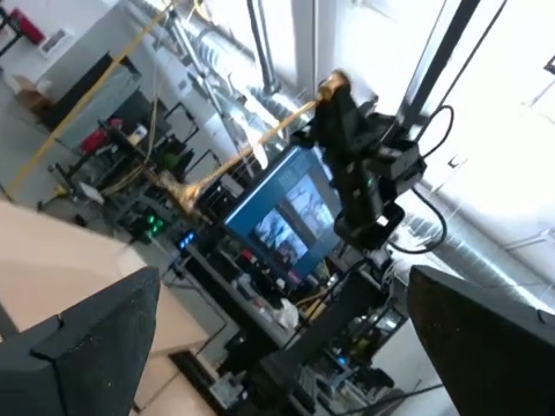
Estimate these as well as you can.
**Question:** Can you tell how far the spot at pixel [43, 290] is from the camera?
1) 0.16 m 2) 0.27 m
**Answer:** 2

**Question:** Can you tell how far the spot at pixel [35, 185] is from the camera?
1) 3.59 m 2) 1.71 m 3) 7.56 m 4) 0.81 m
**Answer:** 1

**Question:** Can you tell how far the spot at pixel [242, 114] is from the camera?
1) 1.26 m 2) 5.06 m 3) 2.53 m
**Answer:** 2

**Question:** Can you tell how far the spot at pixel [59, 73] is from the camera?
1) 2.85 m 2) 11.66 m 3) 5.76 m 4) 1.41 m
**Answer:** 3

